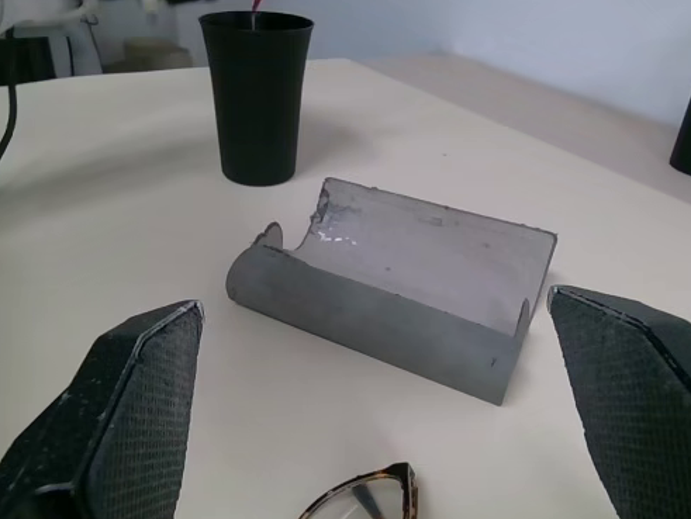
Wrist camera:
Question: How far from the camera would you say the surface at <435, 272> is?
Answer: 33.6 cm

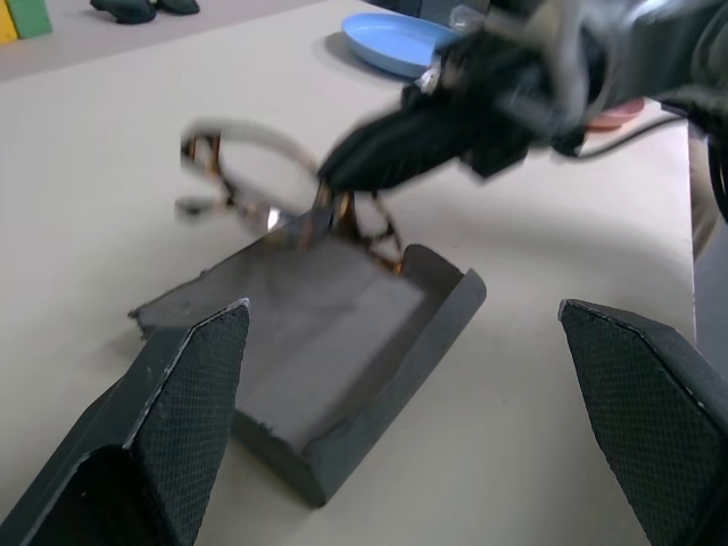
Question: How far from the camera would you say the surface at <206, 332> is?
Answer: 8.0 cm

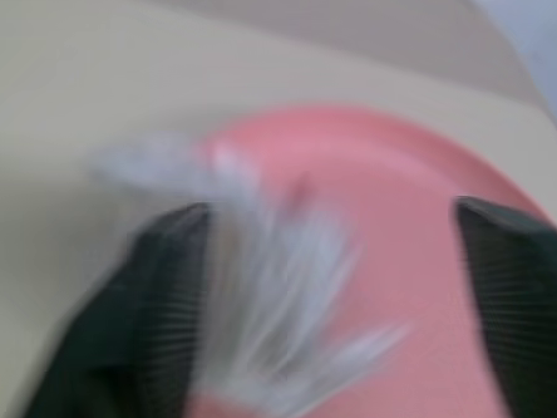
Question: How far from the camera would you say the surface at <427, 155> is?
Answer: 27.6 cm

